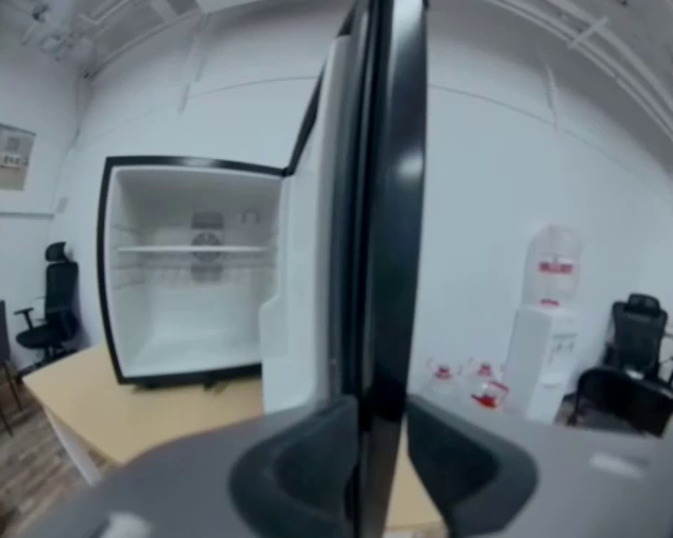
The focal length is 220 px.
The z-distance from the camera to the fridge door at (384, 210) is 9.7 centimeters.
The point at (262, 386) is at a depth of 45.1 centimeters.
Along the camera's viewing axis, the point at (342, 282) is 10.5 centimeters out.
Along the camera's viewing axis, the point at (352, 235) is 10.5 centimeters out.
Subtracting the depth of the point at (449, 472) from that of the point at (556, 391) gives 70.2 centimeters.
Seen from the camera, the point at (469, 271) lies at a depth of 107.0 centimeters.
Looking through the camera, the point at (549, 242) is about 87.6 centimeters away.
